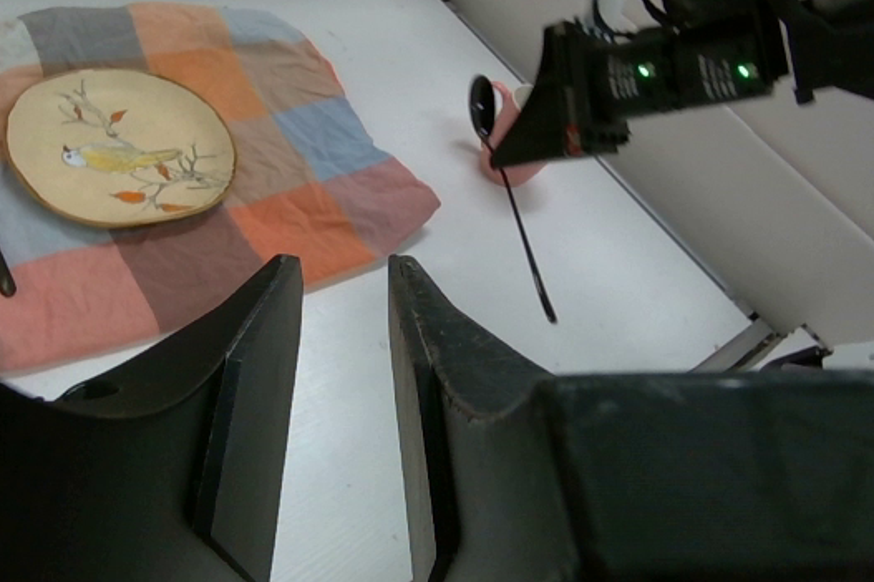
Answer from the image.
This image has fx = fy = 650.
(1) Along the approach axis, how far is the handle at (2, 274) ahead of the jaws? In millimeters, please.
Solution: Approximately 169 mm
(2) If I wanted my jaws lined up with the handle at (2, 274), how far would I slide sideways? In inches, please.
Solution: Left by 10.1 in
